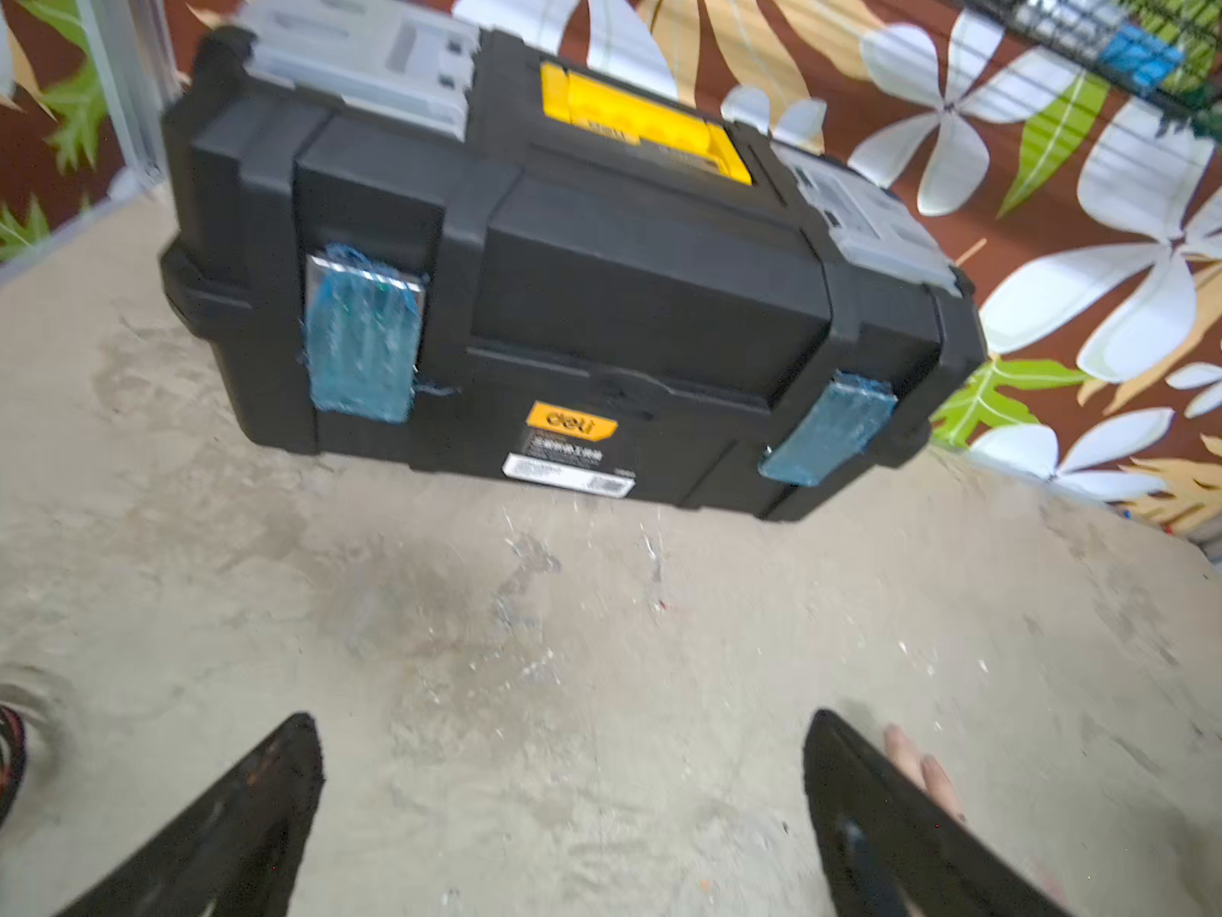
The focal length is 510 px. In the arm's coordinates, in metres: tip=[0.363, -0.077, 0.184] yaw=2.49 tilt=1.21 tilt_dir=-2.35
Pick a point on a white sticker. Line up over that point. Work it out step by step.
White sticker: at (530, 469)
Where the gripper would land: (438, 852)
Gap right in the picture: about 0.024 m
Gap up in the picture: about 0.181 m
Picture right, in the arm's axes = (cos(yaw), sin(yaw)) = (cos(2.49), sin(2.49)) = (-0.795, 0.606)
Picture up, in the arm's axes = (-sin(yaw), cos(yaw)) = (-0.606, -0.795)
Move = gap right * picture right + gap up * picture up = 0.024 * (-0.795, 0.606) + 0.181 * (-0.606, -0.795) = (-0.129, -0.129) m
Target = tip + move = (0.363, -0.077) + (-0.129, -0.129) = (0.234, -0.206) m
Length of the move = sqrt((-0.129)^2 + (-0.129)^2) = 0.182 m
Lined up before the move (within 0.02 m)? 0.182 >= 0.02, so no
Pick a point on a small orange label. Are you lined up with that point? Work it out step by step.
Small orange label: at (551, 418)
Where the gripper would land: (438, 852)
Gap right in the picture: about 0.023 m
Gap up in the picture: about 0.176 m
Picture right, in the arm's axes = (cos(yaw), sin(yaw)) = (cos(2.49), sin(2.49)) = (-0.795, 0.606)
Picture up, in the arm's axes = (-sin(yaw), cos(yaw)) = (-0.606, -0.795)
Move = gap right * picture right + gap up * picture up = 0.023 * (-0.795, 0.606) + 0.176 * (-0.606, -0.795) = (-0.125, -0.126) m
Target = tip + move = (0.363, -0.077) + (-0.125, -0.126) = (0.238, -0.203) m
Length of the move = sqrt((-0.125)^2 + (-0.126)^2) = 0.177 m
Lined up (within 0.02 m)? 0.177 >= 0.02, so no
